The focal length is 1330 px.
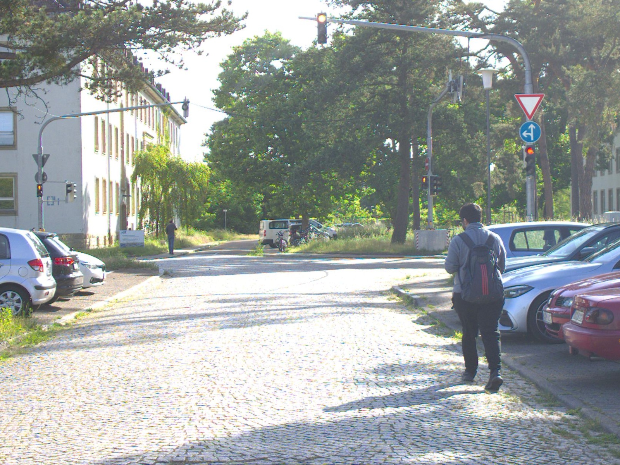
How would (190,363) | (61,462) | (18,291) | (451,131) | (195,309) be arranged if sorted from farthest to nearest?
1. (451,131)
2. (195,309)
3. (18,291)
4. (190,363)
5. (61,462)

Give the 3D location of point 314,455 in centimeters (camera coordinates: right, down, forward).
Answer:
(3, 146, 879)

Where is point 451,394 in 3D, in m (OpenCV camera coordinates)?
(1.25, 1.42, 11.74)

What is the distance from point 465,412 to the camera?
10766 mm

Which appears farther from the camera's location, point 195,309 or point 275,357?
point 195,309

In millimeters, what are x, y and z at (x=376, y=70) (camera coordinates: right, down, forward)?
(3191, -7663, 63281)

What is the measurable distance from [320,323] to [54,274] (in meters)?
4.49

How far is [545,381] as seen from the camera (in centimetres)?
1297

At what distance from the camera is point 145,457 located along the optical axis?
8.49 meters

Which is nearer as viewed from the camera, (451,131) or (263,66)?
(451,131)

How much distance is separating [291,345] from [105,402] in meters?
5.07

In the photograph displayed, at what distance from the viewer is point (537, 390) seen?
41.3 ft

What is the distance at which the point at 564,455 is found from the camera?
9.00 m

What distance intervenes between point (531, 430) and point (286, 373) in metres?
3.78

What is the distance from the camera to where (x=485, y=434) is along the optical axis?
9.72 meters

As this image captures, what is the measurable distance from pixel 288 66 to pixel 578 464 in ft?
232

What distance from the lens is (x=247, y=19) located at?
40.7 m

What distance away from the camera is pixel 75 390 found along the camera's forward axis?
12.0 meters

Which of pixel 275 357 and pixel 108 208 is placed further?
pixel 108 208

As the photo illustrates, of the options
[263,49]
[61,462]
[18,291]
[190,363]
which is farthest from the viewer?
[263,49]

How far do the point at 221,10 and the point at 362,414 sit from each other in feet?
101

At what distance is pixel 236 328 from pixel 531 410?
7916 millimetres

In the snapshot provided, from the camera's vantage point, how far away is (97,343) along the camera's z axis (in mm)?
17191
